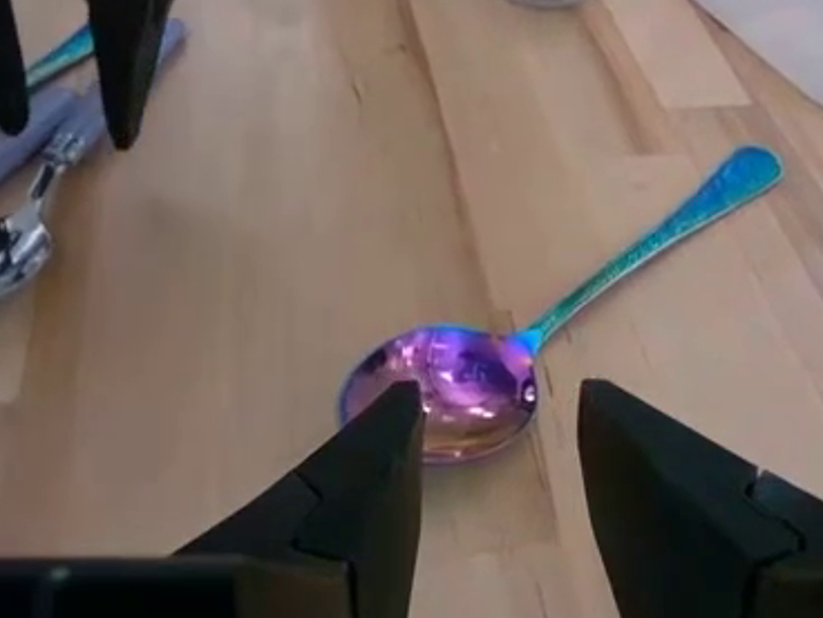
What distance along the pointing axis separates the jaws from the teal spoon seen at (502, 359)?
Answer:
0.089 metres
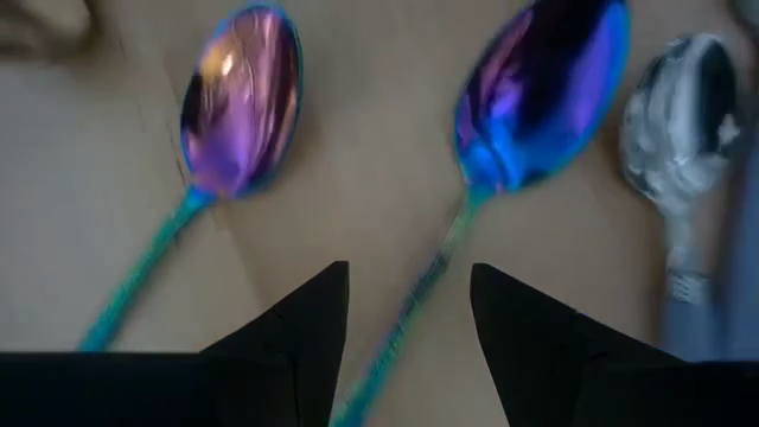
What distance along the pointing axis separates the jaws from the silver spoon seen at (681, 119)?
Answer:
0.020 metres
